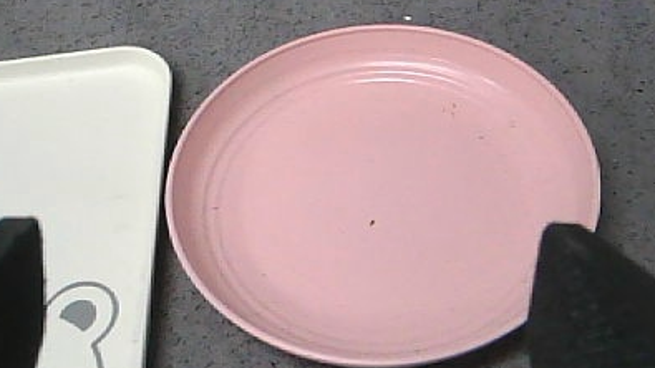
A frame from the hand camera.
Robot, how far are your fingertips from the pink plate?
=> 288 millimeters
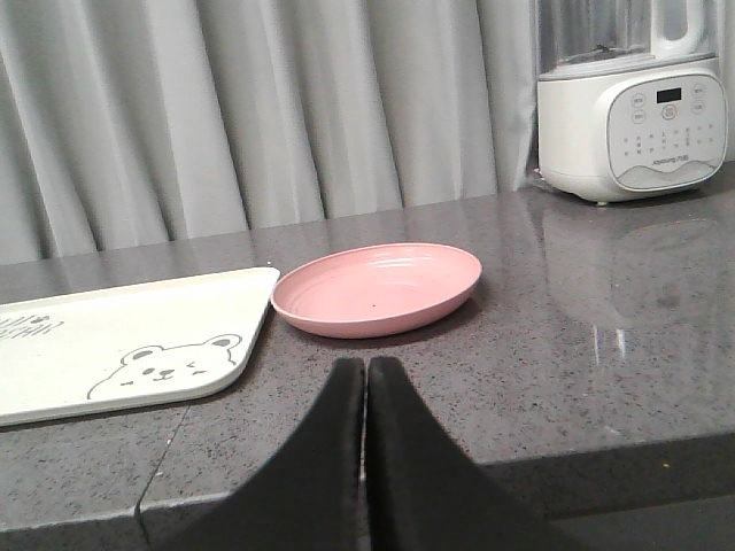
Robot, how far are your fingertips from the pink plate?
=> 445 millimeters
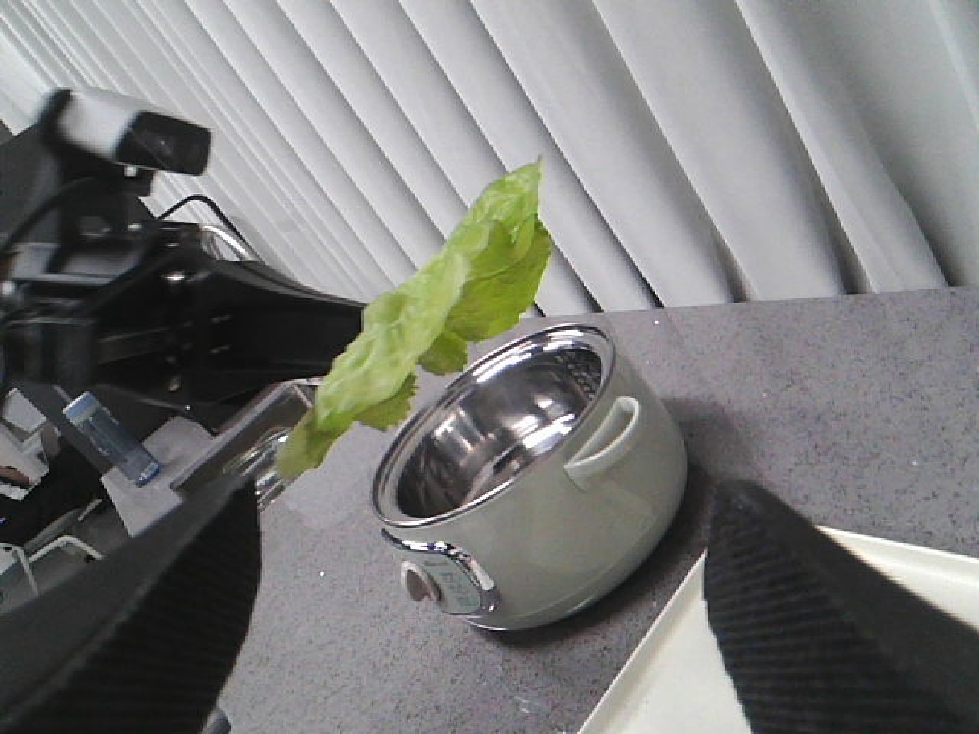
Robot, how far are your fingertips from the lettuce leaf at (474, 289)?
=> 153 millimeters
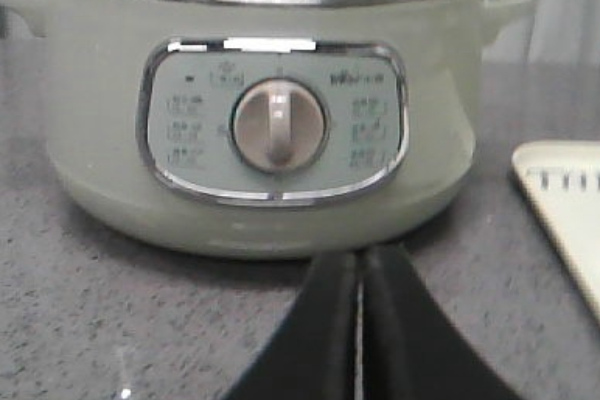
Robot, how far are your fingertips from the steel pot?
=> 210 millimeters
